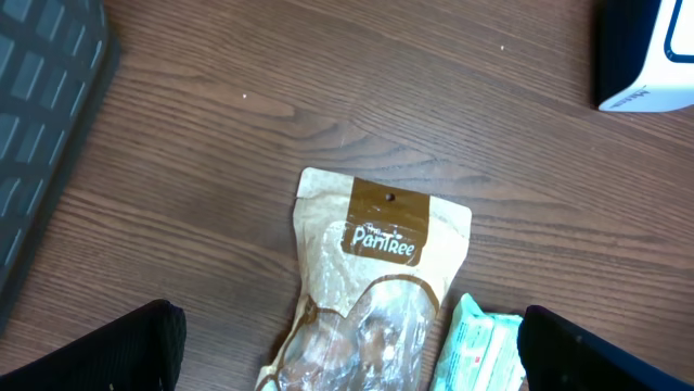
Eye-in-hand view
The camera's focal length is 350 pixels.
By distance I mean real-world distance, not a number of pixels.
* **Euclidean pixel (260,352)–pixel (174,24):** 288 mm
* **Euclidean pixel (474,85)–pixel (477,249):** 150 mm
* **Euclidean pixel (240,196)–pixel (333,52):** 150 mm
